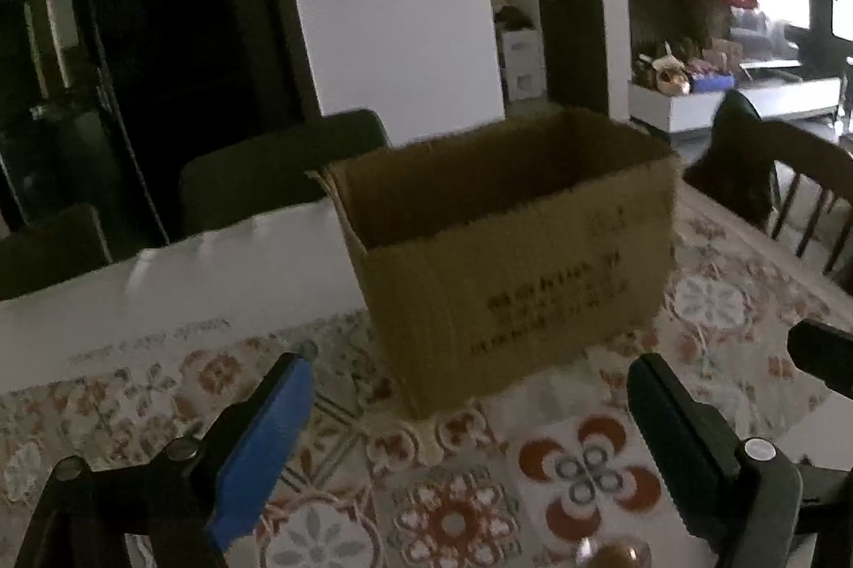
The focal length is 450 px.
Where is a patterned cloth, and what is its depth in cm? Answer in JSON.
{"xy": [388, 510], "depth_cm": 24.6}
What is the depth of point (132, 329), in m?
0.435
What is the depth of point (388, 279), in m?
0.237
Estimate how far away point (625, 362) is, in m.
0.328
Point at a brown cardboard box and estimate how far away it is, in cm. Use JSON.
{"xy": [505, 246], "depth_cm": 25.7}
